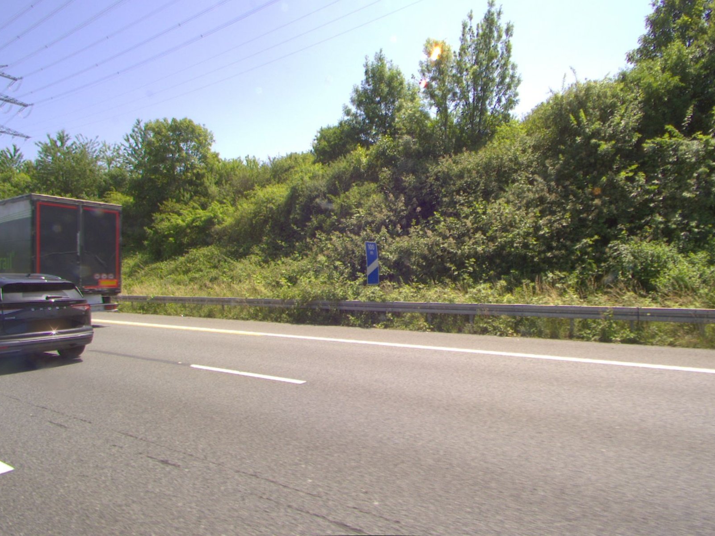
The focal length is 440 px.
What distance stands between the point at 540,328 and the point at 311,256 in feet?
37.3

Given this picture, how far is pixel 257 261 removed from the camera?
23231 millimetres

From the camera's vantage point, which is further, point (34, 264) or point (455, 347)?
point (34, 264)

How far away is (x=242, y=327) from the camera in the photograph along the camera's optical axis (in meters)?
13.9

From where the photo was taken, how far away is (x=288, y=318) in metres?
15.8

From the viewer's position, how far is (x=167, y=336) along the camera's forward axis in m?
11.8

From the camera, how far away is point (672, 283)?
11.3m

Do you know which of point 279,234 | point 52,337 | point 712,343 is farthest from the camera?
point 279,234

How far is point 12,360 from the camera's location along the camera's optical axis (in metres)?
8.43

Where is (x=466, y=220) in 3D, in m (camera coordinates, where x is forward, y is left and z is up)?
(16.67, -4.15, 1.72)

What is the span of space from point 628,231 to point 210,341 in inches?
531

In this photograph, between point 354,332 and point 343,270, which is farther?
point 343,270

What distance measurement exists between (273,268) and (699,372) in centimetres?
1730

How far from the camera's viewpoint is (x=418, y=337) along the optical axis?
37.4 feet

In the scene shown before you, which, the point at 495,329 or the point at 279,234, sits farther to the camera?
the point at 279,234

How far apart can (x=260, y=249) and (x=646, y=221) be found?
17944mm

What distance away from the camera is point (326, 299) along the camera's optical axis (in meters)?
15.4

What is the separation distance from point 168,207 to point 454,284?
967 inches

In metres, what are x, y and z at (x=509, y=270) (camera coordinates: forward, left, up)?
(14.81, -5.18, -0.08)

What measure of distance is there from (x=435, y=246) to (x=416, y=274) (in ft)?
4.41

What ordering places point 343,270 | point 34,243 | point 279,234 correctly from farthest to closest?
1. point 279,234
2. point 343,270
3. point 34,243

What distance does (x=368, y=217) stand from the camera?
20079 mm

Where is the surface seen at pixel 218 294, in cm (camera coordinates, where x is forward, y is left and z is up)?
(1925, 605, -110)
